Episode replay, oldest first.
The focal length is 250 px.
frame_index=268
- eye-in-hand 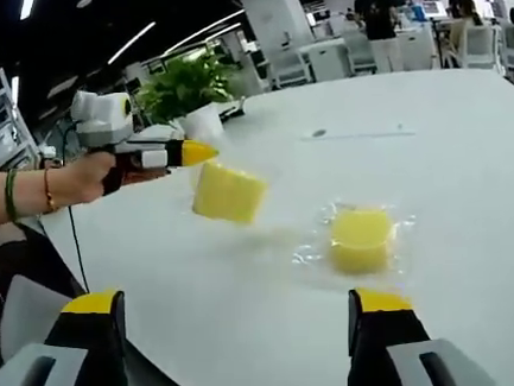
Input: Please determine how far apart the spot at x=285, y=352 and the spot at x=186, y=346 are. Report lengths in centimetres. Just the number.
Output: 12.3
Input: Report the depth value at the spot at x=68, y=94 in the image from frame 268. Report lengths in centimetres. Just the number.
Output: 450.9
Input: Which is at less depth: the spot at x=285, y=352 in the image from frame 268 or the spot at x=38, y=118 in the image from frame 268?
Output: spot at x=285, y=352 in the image from frame 268
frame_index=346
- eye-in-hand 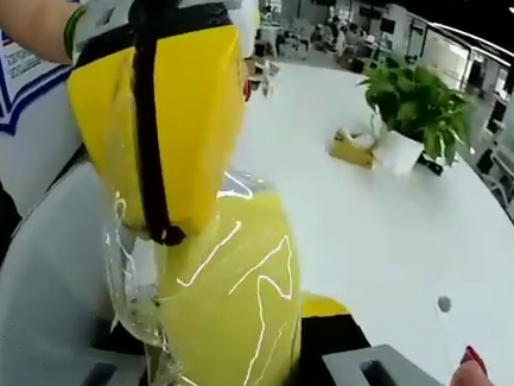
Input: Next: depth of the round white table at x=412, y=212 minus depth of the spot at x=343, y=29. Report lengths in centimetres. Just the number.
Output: -406.0
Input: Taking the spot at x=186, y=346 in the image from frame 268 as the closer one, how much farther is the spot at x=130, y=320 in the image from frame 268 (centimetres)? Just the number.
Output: 5.6
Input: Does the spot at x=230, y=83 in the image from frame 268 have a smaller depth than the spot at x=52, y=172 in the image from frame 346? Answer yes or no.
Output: Yes.
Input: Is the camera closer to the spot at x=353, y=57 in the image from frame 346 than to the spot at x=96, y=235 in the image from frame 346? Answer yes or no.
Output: No.
